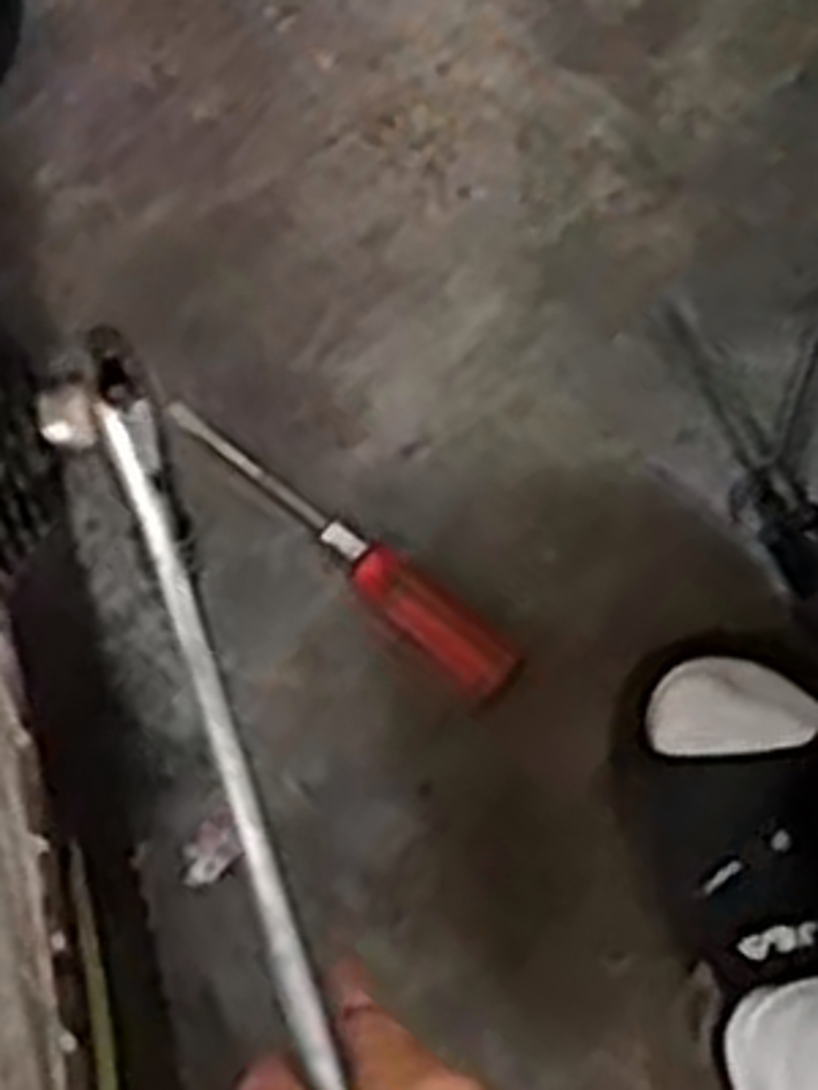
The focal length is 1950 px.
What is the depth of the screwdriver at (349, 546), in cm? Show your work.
Edges: (179, 401), (506, 686)
Real size across the view ≈ 19.6 cm
Size in pixels = √((506 − 179)² + (686 − 401)²) = 434 px
Depth = focal length × real size ÷ size in pixels = 1950 × 19.6 ÷ 434 = 88.1 cm
